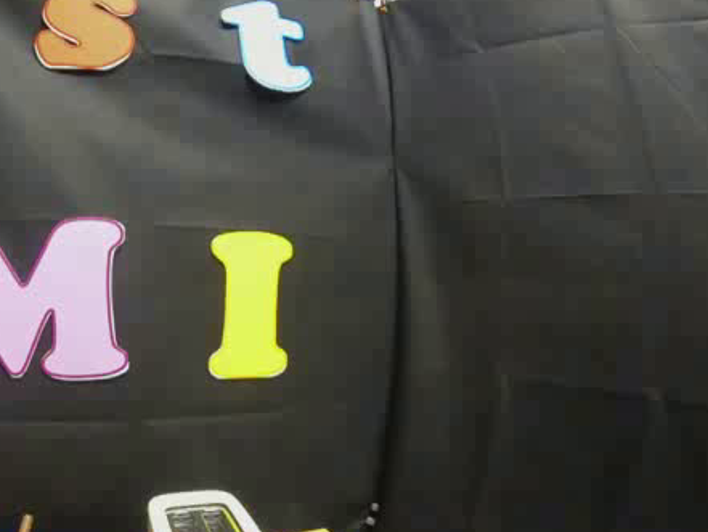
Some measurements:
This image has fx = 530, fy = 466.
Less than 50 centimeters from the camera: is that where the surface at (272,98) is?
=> No
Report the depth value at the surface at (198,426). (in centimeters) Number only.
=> 89.6
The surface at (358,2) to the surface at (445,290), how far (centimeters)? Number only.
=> 94.4
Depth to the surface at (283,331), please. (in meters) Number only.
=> 1.019
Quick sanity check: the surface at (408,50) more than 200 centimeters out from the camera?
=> No
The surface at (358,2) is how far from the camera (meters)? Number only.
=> 1.334
